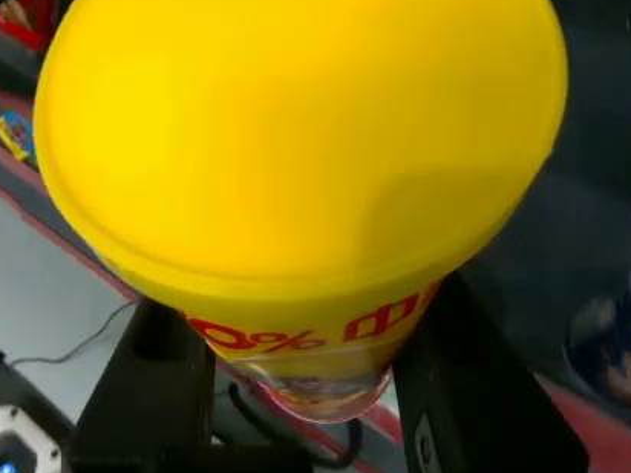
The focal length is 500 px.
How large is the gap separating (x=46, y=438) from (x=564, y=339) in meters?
0.414

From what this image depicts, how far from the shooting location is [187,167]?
53 mm

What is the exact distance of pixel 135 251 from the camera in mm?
50

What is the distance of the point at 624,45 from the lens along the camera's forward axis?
412mm

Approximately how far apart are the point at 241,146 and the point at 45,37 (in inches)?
20.59

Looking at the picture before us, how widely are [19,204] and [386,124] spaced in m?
1.562

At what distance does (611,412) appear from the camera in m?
0.294

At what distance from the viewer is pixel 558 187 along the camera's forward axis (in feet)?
1.196

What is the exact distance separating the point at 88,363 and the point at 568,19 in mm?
1224

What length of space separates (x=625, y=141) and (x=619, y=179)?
0.111 ft

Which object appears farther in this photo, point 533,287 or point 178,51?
point 533,287

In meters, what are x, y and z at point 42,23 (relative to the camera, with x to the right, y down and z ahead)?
(-0.273, -0.213, 0.468)

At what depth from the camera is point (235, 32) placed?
59 millimetres

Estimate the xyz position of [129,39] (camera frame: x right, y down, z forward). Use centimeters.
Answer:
(-2.3, -2.4, 5.9)

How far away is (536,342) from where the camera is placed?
1.038 ft

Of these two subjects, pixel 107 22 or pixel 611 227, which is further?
pixel 611 227

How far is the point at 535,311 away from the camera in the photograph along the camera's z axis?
0.324 metres

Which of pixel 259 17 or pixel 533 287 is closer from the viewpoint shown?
pixel 259 17

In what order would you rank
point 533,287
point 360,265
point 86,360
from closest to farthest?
point 360,265 < point 533,287 < point 86,360

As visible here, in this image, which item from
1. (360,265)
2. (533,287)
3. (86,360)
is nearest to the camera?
(360,265)

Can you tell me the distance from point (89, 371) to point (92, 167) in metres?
1.333

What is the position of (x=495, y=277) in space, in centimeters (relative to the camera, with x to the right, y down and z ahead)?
(11.2, 2.6, 33.6)

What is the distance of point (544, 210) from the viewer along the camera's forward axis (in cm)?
35.7
